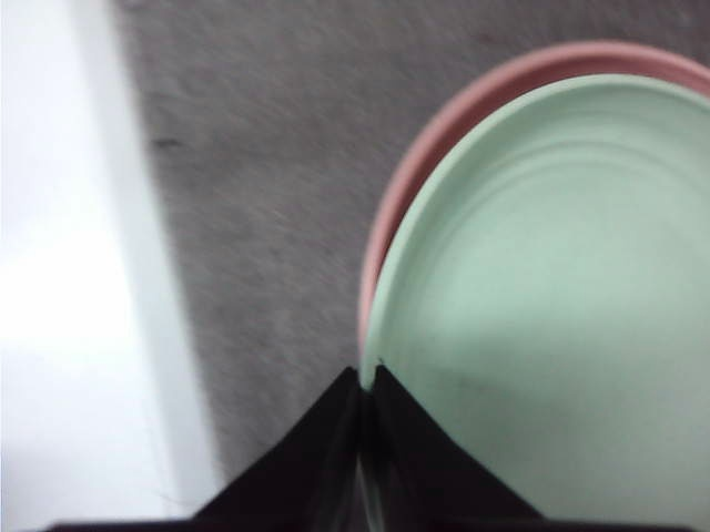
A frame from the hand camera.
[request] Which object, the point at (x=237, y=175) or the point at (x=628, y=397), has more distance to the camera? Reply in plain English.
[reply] Between the point at (x=237, y=175) and the point at (x=628, y=397), the more distant from the lens is the point at (x=237, y=175).
